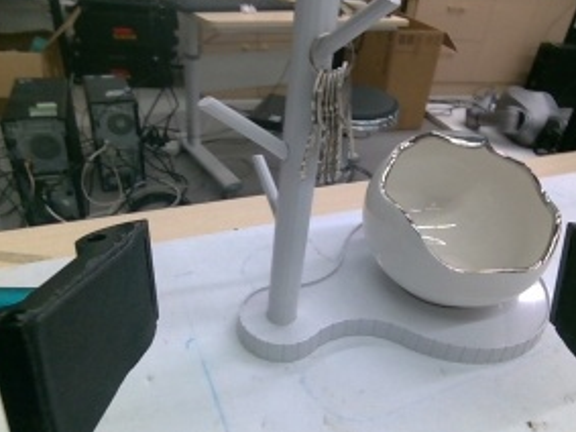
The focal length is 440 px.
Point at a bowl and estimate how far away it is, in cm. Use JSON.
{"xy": [461, 212], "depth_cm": 36.8}
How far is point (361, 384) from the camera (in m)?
0.274
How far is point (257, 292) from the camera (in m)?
0.315
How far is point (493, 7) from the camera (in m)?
2.993
